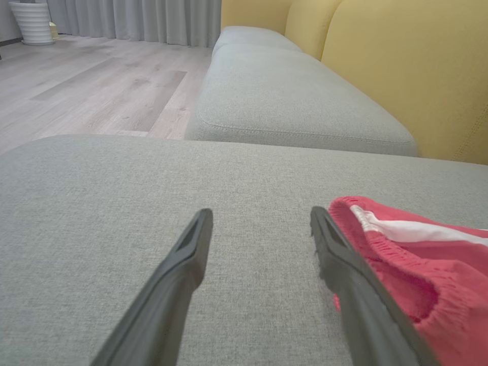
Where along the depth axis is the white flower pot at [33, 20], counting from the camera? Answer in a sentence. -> Relative to the camera, the white flower pot at [33, 20] sits at a depth of 226.4 cm.
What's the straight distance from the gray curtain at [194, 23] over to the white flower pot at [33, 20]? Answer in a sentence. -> The white flower pot at [33, 20] lies at a distance from the gray curtain at [194, 23] of about 166.3 cm.
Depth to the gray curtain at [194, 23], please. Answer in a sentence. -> The distance between the lens and the gray curtain at [194, 23] is 307.0 cm.
